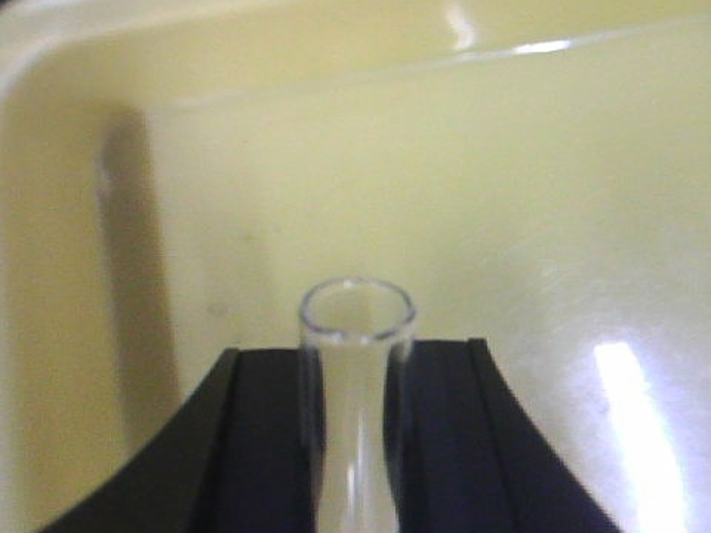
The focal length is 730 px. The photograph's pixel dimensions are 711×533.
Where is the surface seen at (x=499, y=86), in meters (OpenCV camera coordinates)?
(0.037, -0.046, 0.184)

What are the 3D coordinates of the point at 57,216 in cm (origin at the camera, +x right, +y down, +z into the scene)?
(-6.8, -1.1, 16.7)

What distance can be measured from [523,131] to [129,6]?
0.323 feet

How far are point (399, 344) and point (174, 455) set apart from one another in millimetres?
40

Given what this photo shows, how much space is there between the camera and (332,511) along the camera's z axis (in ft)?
0.553

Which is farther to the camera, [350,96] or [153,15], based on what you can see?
[350,96]

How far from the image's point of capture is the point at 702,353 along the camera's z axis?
0.180 m

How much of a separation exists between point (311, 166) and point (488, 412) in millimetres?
105

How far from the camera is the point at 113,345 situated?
17.4cm

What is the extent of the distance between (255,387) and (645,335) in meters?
0.116

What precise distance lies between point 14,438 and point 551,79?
14.8cm

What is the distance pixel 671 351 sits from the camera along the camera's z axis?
18.0cm

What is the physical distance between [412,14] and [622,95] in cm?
5.8

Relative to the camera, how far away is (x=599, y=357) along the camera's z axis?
0.180 metres

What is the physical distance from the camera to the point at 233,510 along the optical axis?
7.9cm

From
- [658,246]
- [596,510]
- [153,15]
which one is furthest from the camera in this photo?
[658,246]

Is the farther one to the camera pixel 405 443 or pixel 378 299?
pixel 378 299

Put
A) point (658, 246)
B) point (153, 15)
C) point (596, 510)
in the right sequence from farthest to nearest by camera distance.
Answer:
point (658, 246) → point (153, 15) → point (596, 510)

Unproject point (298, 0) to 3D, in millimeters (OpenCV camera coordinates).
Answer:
(-13, -59, 158)

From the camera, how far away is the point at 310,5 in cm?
16.0

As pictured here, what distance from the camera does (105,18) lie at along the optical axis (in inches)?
6.13

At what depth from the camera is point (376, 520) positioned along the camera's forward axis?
17.4 cm

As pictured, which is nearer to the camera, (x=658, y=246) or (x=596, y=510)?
(x=596, y=510)
